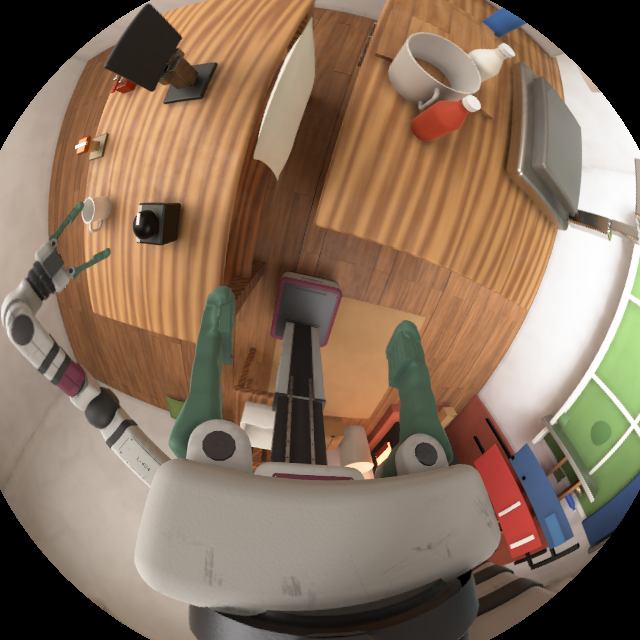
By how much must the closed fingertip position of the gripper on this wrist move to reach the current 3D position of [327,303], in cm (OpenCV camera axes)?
(4.8, -10.2, 118.4)

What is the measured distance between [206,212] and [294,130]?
1.099ft

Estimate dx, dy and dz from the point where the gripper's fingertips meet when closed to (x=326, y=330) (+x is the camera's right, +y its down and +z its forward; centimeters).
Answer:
(4.4, 6.6, 126.7)

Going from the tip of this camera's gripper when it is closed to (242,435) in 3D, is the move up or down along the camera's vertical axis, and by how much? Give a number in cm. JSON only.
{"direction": "down", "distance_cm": 3.0}

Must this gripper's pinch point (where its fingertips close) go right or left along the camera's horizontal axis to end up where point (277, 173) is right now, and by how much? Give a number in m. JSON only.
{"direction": "left", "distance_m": 0.080}

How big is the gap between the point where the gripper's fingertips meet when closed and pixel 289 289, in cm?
115.9

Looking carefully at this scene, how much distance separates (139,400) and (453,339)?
3810mm

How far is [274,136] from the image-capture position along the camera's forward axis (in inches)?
8.37

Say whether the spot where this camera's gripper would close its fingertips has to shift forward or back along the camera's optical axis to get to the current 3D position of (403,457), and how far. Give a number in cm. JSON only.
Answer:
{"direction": "back", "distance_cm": 8.0}

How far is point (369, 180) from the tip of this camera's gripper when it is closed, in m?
0.42

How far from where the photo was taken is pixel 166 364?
5.907ft

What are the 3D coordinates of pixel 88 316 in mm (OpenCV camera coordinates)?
(-2642, -40, 1480)

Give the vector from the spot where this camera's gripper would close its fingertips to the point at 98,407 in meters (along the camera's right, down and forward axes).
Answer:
(-0.399, 0.157, 0.089)

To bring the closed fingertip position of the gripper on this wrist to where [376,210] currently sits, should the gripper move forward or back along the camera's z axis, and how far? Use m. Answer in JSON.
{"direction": "forward", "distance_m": 0.298}

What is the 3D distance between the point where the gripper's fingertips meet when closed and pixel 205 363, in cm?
7.6

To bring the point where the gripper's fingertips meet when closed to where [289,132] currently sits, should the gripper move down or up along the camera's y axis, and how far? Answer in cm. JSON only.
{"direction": "up", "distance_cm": 28.6}

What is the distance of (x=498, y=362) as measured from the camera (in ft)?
6.72

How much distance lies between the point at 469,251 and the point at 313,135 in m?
1.20

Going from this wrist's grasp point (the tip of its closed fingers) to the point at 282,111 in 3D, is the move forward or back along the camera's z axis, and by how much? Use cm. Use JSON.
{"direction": "forward", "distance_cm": 5.4}

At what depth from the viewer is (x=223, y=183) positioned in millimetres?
444
